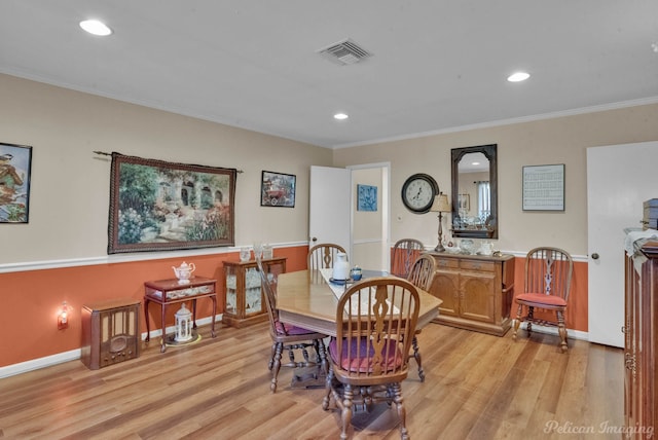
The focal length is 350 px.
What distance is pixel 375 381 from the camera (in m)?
1.91

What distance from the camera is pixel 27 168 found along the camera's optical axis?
278 centimetres

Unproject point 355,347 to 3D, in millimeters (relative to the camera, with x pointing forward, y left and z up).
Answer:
(2074, -155, -759)

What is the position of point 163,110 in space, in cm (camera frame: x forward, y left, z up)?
(362, 171, 113)

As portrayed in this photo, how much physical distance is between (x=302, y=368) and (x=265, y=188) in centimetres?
247

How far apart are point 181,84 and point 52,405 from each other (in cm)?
256

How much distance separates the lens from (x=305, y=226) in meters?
5.26

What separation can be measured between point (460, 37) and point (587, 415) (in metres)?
2.52

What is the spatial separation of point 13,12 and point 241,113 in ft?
6.81

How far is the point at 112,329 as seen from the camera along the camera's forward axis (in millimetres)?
2951

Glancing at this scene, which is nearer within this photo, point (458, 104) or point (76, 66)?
point (76, 66)

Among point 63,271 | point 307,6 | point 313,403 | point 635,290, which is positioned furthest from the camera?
point 63,271

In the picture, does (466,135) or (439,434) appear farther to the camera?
(466,135)

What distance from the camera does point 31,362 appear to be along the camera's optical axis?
2.83 m

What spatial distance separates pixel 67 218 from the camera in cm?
300

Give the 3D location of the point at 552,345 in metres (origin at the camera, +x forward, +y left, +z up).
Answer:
(3.44, -2.20, -1.24)

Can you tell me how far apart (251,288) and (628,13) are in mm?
3893

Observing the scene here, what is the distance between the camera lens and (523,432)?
2.07m

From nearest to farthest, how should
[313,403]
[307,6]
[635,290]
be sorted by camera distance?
[635,290] < [307,6] < [313,403]

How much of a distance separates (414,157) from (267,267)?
8.04 feet

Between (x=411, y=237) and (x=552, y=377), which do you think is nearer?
(x=552, y=377)

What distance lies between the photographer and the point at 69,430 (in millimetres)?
2066

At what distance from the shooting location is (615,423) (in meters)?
2.14
